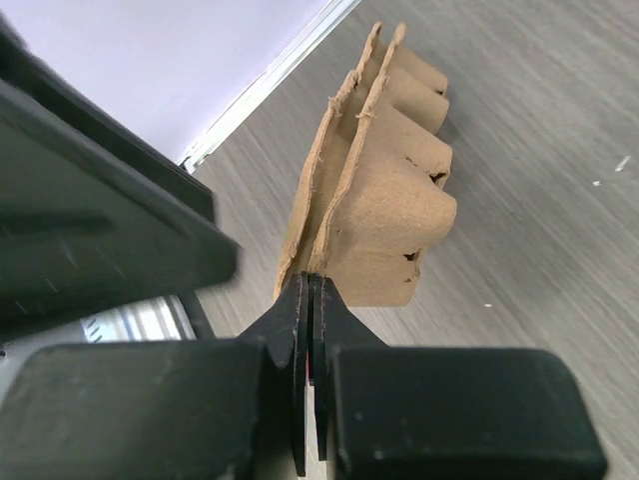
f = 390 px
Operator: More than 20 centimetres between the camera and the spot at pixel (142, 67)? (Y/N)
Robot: Y.
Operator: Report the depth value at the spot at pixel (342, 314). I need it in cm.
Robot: It's 10.4 centimetres away.
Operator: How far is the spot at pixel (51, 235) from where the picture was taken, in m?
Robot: It's about 0.086 metres away.
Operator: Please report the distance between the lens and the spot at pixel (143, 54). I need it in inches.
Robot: I'd say 14.2 inches.
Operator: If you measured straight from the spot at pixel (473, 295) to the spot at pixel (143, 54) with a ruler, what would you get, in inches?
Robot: Close to 14.0 inches.
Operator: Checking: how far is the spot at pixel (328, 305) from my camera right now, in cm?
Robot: About 11.1 centimetres.
